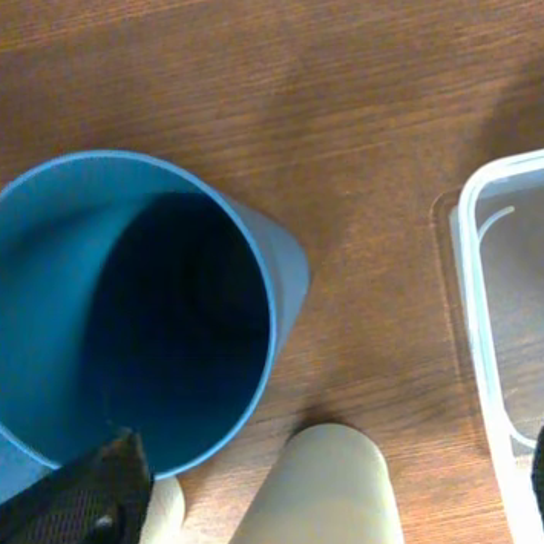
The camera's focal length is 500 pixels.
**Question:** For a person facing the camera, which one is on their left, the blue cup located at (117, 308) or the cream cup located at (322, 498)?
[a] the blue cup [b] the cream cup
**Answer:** b

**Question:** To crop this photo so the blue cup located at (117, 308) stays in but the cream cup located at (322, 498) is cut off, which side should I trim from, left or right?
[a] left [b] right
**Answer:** b

